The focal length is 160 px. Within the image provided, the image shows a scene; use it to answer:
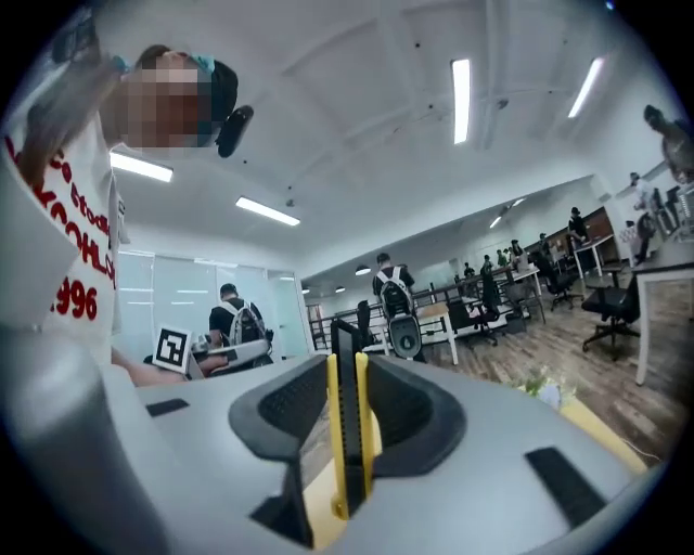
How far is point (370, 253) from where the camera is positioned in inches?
137.60

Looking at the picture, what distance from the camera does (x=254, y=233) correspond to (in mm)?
3457

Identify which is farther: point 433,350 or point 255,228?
point 255,228

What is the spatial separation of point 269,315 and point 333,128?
3.622 meters

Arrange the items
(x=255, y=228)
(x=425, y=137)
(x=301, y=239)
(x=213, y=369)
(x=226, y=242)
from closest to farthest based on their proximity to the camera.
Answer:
(x=213, y=369)
(x=425, y=137)
(x=226, y=242)
(x=255, y=228)
(x=301, y=239)

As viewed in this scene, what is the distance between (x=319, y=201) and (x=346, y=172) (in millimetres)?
936

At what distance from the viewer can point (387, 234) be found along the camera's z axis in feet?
10.666

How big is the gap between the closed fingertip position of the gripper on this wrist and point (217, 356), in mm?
229

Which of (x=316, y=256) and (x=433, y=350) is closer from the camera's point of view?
(x=433, y=350)

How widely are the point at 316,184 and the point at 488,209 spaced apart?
3414 millimetres

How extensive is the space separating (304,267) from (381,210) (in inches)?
94.48

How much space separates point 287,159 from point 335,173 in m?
0.970

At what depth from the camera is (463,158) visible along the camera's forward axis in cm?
251.2

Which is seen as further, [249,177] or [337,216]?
[337,216]

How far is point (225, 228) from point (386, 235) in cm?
339.9

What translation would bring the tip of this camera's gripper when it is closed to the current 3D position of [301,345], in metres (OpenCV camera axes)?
(-1.128, 1.694, 3.742)

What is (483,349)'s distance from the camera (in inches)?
68.82

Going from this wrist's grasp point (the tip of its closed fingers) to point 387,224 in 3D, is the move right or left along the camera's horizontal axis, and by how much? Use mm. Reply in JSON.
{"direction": "right", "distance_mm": 843}

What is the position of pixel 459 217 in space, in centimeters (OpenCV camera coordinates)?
(206.2, -107.6, 258.8)

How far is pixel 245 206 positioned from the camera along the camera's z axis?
2076mm

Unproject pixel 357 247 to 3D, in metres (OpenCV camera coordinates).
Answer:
(0.219, -0.616, 3.564)

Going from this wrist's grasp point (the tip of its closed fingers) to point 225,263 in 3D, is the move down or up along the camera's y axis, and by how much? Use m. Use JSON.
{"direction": "up", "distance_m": 0.273}

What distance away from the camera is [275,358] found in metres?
3.006

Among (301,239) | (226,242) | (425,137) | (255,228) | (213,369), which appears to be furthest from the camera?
(301,239)

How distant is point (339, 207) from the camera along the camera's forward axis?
152.10 inches

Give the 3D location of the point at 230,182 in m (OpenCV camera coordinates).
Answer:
(-2.089, -1.666, 2.334)

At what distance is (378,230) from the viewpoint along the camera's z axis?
3352 mm
